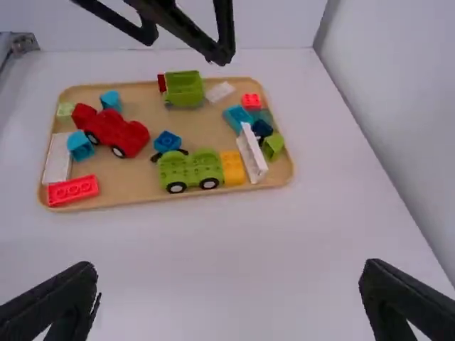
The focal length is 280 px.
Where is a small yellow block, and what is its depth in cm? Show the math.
Pixel: (231, 159)
Endpoints: (230, 151), (236, 185)
Apparent span = sqrt((236 - 230)**2 + (185 - 151)**2) = 35 px
True span ~ 5.7 cm
Distance from the camera = focal length * true span / apparent span = 280 * 5.7 / 35 = 45.6 cm
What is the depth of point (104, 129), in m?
0.43
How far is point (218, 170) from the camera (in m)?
0.41
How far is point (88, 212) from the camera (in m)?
0.39
